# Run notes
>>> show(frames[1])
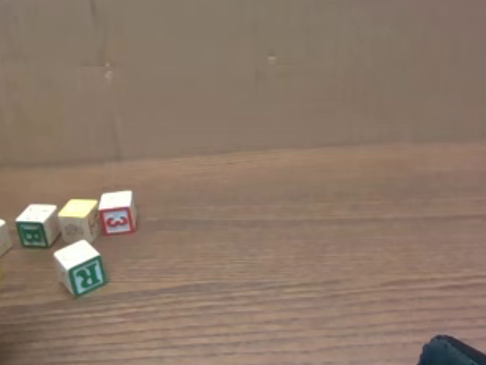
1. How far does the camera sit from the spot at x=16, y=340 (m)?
0.357 m.
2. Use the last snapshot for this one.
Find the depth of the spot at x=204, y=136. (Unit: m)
0.618 m.
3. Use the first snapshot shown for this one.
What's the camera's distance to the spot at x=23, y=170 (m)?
0.628 m.
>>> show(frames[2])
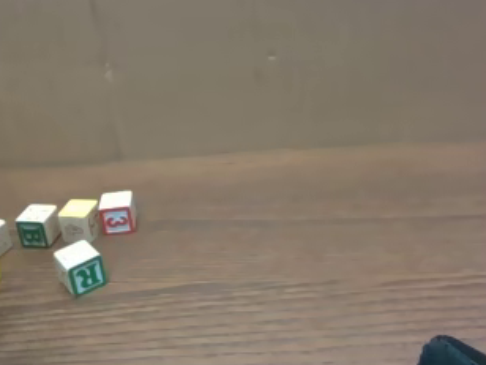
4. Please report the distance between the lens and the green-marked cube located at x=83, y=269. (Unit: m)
0.394 m.
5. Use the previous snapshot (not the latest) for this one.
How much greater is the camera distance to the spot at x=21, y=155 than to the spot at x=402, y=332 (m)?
0.280 m.
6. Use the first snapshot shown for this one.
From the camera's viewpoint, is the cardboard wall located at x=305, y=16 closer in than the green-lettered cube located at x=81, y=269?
No.
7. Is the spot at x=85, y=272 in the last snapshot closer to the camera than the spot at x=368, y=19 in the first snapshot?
Yes.
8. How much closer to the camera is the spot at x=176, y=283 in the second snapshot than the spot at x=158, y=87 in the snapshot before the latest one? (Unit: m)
0.183 m.
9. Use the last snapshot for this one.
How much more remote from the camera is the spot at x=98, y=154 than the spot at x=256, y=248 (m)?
0.184 m.
